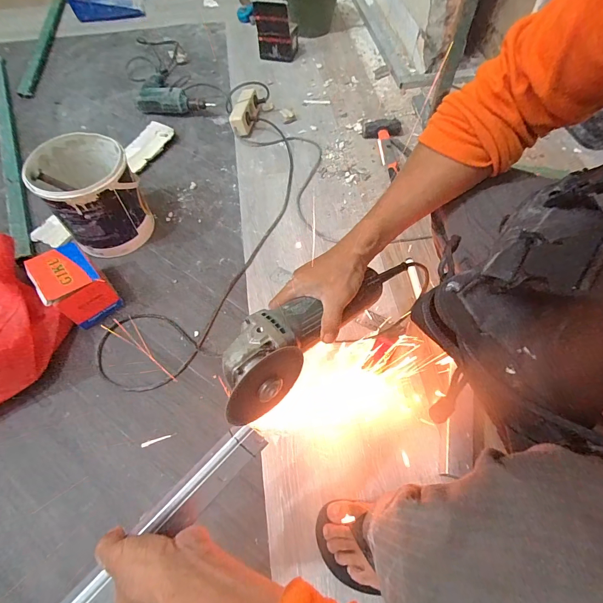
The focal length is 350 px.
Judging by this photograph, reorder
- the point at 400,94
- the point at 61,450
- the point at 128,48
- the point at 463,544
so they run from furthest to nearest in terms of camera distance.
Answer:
the point at 128,48
the point at 400,94
the point at 61,450
the point at 463,544

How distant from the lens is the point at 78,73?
116.6 cm

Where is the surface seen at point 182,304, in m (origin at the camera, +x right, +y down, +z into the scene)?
(-0.251, 0.006, 0.725)

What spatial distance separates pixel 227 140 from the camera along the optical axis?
1.002 meters

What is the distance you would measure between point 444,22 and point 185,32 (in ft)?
3.023

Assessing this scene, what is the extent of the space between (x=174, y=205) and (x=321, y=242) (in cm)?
38.3

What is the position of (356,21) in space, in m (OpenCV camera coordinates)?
(0.212, -1.091, 1.343)

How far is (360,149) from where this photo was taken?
95.6 cm

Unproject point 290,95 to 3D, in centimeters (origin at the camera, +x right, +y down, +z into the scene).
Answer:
(-3.4, -65.0, 108.6)

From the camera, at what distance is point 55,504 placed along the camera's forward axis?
1.804 ft

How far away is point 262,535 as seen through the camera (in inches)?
20.42

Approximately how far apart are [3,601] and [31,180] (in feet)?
2.228

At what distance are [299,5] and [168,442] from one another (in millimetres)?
1320

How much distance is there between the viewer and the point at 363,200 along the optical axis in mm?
861

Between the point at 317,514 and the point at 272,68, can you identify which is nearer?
the point at 317,514

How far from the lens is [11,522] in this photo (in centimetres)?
53.9

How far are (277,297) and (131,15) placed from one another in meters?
1.533

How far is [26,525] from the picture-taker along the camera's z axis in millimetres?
536

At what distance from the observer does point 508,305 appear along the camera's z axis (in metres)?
0.200

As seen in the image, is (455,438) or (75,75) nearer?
(455,438)

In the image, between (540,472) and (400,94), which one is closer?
(540,472)

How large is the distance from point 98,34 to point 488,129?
159.0cm

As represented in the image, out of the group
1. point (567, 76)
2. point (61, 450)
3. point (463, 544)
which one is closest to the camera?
point (463, 544)
